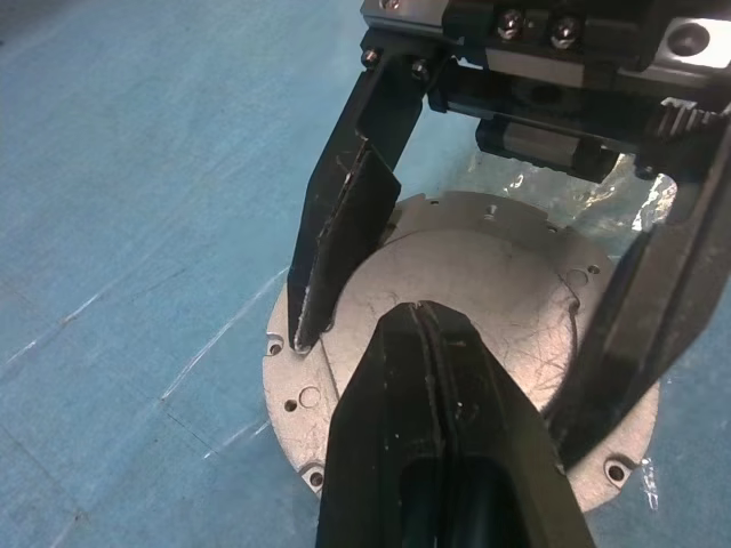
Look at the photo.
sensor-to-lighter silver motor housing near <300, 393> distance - 4 inches
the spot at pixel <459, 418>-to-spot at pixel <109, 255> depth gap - 5 inches
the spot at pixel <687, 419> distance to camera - 5 inches
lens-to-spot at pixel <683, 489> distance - 5 inches
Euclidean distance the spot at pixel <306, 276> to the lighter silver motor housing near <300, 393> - 1 inch
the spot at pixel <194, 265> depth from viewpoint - 7 inches
